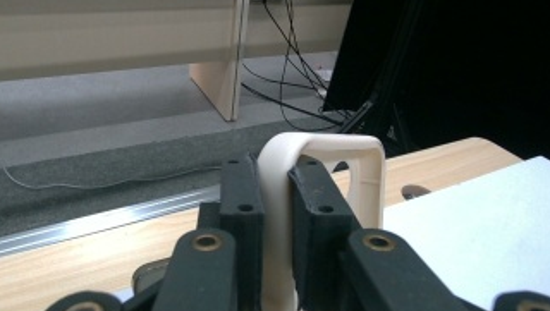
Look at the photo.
[request] What's the straight distance from the spot at pixel (516, 177) over to the spot at pixel (59, 110)? In feet, please.
[reply] Approximately 6.2 feet.
[request] What is the distance between the camera and the spot at pixel (425, 66)? In feet, please.
[reply] 4.7 feet.
[request] Give me the direct distance from the spot at pixel (425, 66) to the spot at pixel (523, 97). In feet, please.
[reply] Roughly 1.2 feet in a straight line.
[request] How far from the spot at pixel (35, 176) is the spot at pixel (346, 38)? In feet, please.
[reply] Close to 4.4 feet.
[request] Find the distance between the spot at pixel (35, 176) and the camera. In feet, please.
[reply] The spot at pixel (35, 176) sits about 4.5 feet away.
[request] How far does the spot at pixel (385, 7) lie from the point of view of this shot? In feet, please.
[reply] Roughly 4.6 feet.
[request] distance from camera to the spot at pixel (516, 177)? In feet, please.
[reply] 1.9 feet.
[request] How far from the camera would you say the spot at pixel (523, 97) is? In feet, please.
[reply] 3.8 feet or so.
